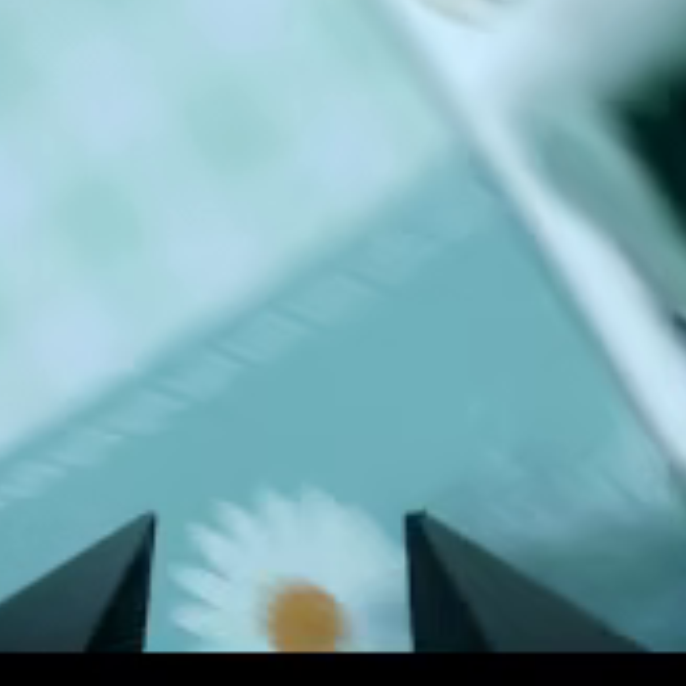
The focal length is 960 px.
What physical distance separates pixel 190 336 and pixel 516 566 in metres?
0.18

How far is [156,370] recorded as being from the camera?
45.1 centimetres

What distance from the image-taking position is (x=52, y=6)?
1.457ft

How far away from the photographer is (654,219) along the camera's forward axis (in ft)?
1.37

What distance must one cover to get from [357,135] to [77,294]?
0.15 metres

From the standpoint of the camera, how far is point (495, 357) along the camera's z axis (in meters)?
0.43

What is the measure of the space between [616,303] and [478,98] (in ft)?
0.35

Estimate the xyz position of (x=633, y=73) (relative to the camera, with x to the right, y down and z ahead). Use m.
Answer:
(0.122, -0.114, 0.417)

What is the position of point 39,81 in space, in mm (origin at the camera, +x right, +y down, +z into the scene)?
(-144, -125, 450)

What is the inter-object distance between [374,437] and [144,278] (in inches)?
5.19

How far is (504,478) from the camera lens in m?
0.43

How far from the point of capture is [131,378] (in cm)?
45.2

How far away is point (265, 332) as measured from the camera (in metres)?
0.45

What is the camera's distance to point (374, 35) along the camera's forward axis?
0.43m

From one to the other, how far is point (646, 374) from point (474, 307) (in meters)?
0.08

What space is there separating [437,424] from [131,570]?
28.0cm

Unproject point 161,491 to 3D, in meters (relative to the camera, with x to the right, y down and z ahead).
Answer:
(-0.087, 0.071, 0.452)

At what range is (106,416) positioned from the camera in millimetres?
454
